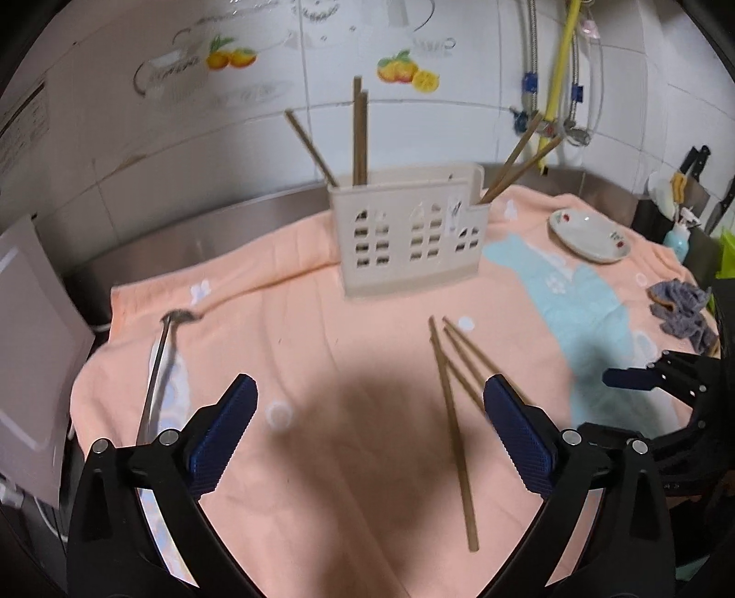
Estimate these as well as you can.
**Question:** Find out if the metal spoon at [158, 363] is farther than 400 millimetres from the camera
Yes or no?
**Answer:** No

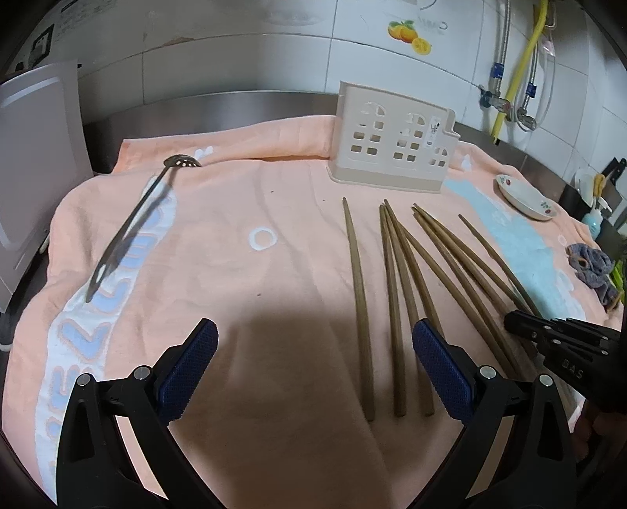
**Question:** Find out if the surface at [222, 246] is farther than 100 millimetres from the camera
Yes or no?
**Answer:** Yes

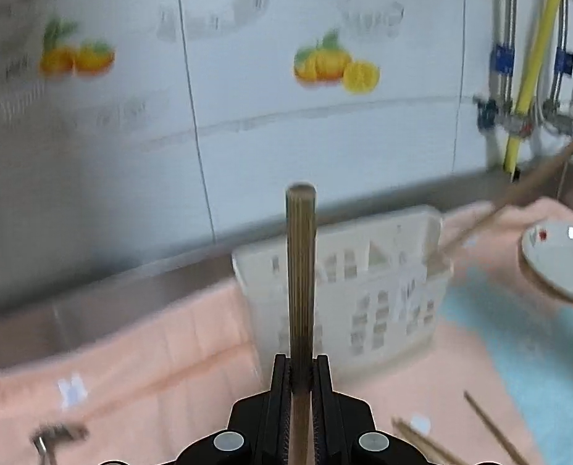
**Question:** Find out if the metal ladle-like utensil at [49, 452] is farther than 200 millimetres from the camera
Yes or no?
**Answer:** Yes

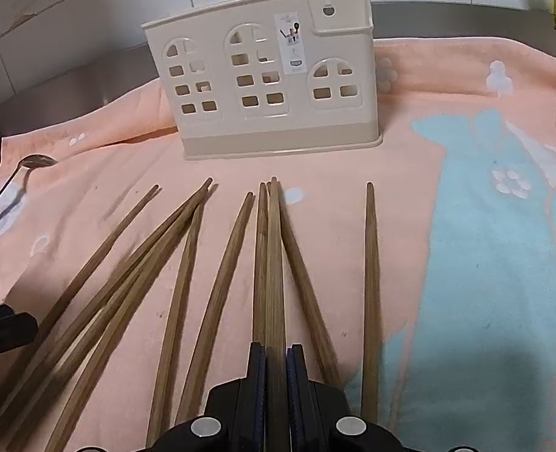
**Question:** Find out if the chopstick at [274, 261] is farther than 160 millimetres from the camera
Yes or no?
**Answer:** Yes

